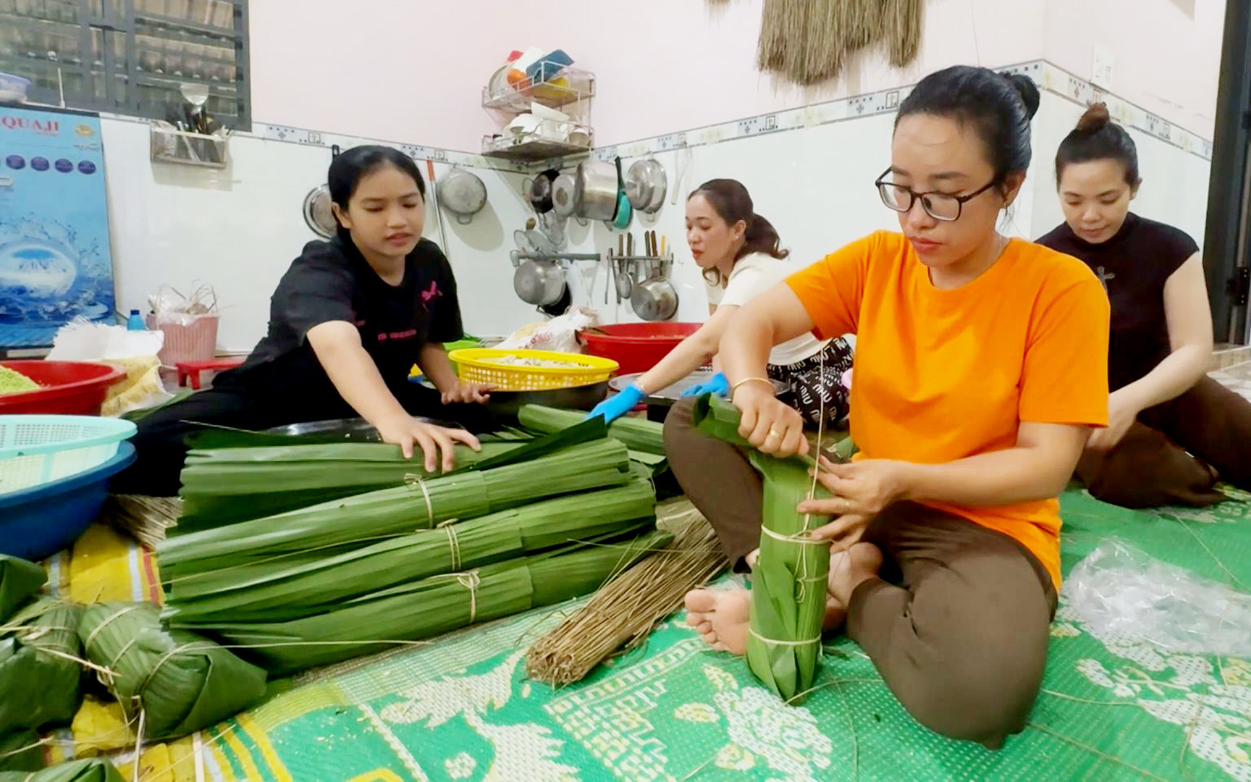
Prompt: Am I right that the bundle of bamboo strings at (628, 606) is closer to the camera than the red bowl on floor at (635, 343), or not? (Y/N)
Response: Y

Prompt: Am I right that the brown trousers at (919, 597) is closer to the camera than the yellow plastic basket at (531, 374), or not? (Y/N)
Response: Y

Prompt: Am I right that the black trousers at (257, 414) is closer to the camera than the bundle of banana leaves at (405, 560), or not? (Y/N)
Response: N

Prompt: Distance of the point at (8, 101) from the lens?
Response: The camera is 230.7 centimetres from the point at (8, 101).

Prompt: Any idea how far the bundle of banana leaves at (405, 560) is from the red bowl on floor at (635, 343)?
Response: It comes to 135.6 centimetres.

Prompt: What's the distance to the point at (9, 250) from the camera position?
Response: 235.4 centimetres, roughly.

